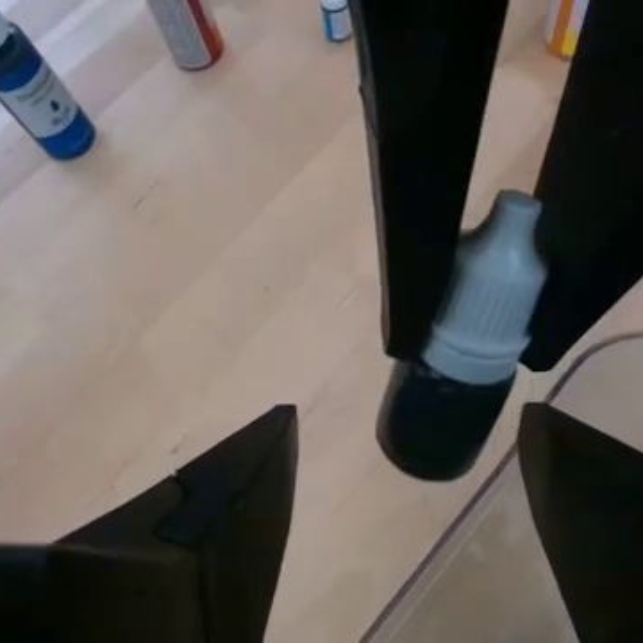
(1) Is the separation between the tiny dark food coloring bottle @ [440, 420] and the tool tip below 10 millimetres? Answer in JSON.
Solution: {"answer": false}
